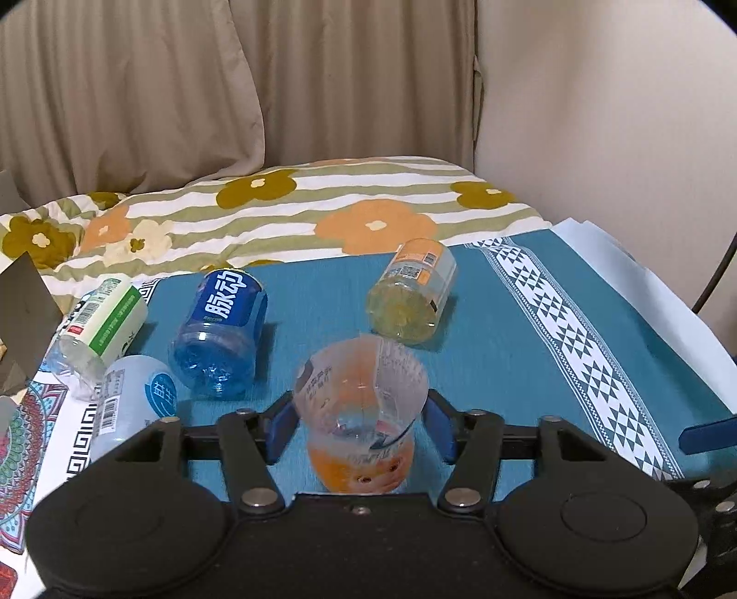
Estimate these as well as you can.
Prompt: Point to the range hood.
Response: No range hood in this image

